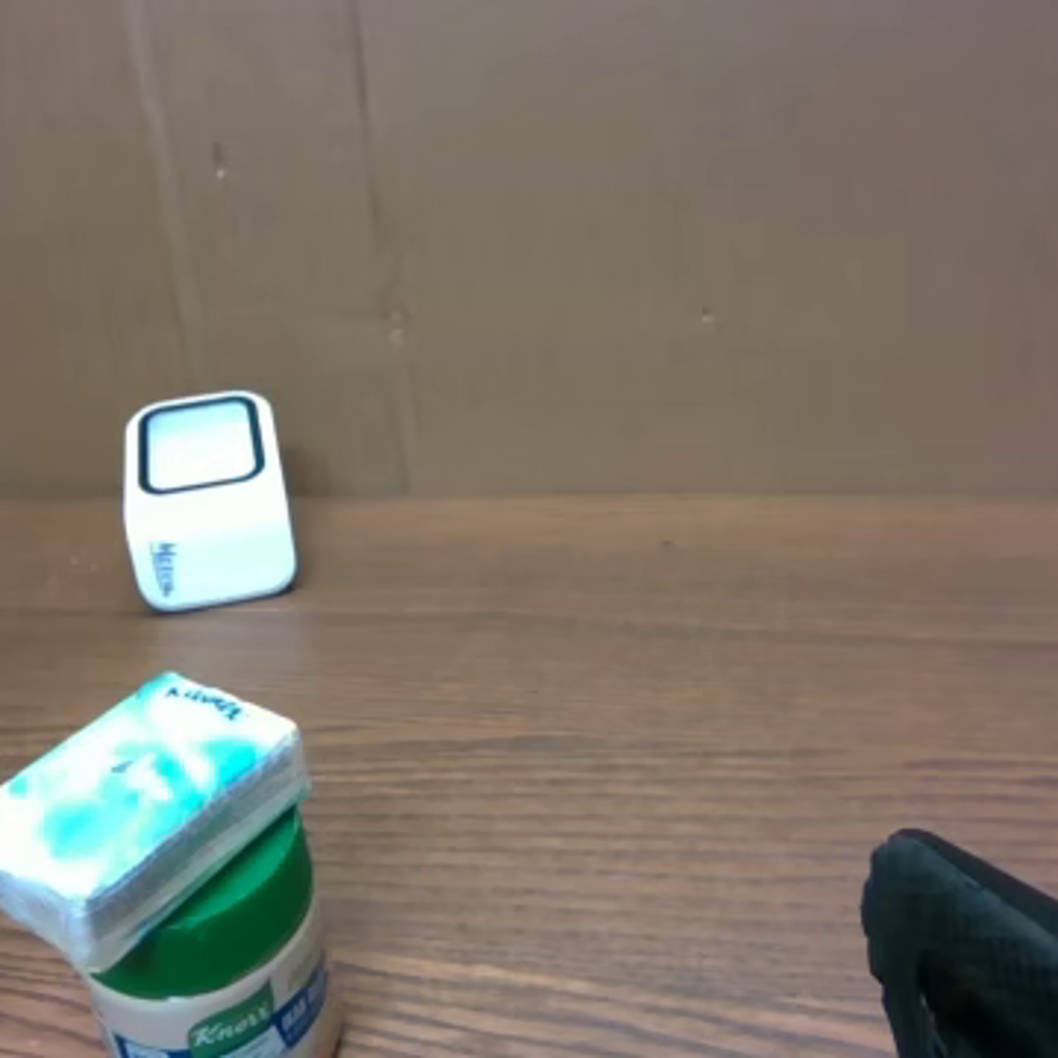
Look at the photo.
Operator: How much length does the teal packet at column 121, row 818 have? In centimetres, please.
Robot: approx. 7.5 centimetres
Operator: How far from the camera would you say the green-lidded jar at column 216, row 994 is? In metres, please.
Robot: approx. 0.234 metres
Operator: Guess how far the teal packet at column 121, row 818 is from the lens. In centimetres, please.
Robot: approx. 22.1 centimetres
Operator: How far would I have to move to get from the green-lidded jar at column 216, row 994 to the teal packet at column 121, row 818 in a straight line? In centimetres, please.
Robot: approx. 5.3 centimetres
